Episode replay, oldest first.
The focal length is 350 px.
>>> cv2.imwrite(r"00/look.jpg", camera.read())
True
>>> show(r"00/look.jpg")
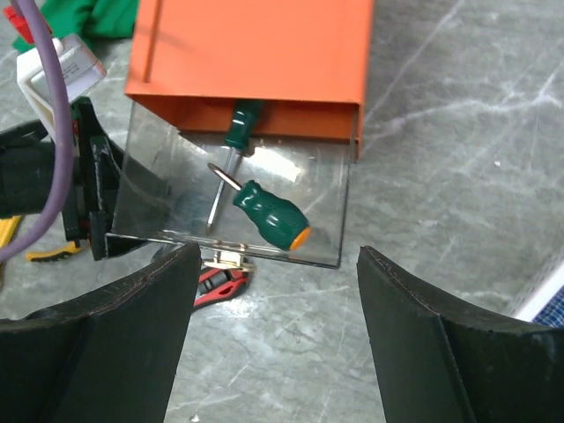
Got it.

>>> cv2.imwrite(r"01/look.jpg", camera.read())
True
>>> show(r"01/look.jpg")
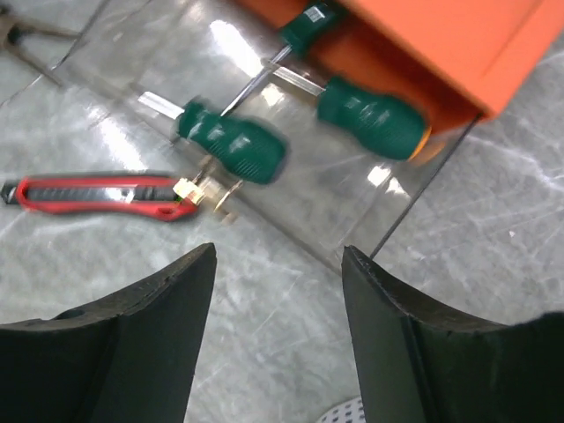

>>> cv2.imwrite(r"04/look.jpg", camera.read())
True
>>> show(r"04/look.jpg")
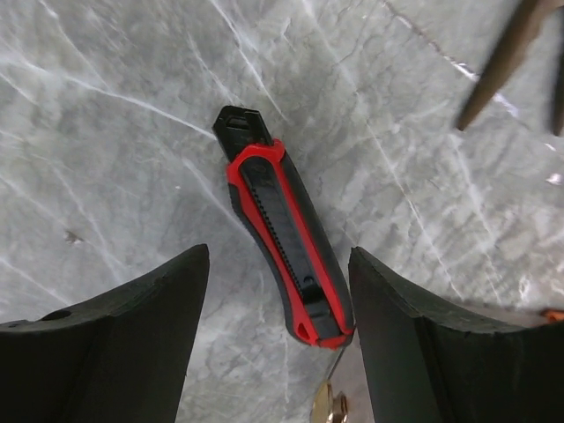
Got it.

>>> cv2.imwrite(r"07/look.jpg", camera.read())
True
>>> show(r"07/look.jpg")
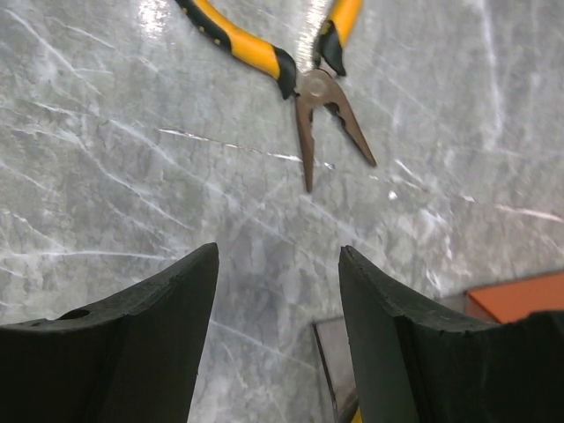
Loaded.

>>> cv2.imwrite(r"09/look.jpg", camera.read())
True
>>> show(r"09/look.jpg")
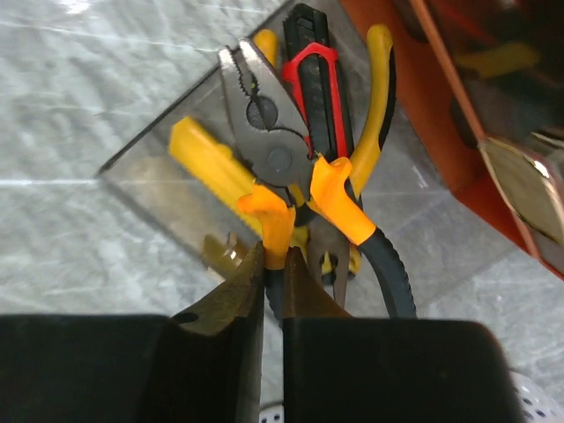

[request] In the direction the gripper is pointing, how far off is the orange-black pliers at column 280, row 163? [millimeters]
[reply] 17mm
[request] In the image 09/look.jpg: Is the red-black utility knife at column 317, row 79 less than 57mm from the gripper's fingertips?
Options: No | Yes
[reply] No
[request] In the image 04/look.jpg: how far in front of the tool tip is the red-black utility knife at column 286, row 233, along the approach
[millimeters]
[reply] 13mm
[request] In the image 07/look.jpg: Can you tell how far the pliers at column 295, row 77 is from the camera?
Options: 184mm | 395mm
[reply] 184mm
